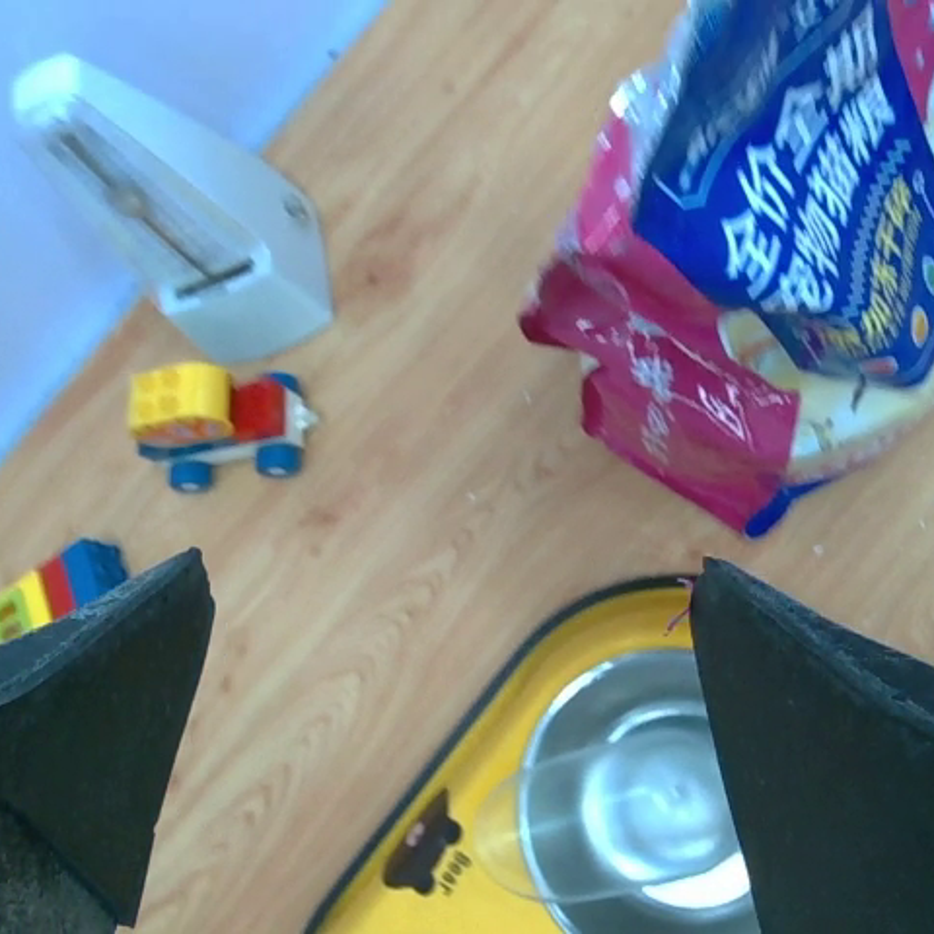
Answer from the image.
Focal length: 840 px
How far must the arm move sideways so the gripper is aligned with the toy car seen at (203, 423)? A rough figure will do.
Left 0.14 m
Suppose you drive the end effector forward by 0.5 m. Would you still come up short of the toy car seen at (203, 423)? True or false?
False
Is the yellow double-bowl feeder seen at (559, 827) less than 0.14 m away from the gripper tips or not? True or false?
False
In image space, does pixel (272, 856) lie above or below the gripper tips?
Below
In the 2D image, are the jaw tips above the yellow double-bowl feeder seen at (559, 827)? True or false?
True
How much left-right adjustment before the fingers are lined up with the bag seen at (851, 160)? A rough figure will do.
Right 0.12 m
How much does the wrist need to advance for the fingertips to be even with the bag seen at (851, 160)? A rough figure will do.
About 0.14 m
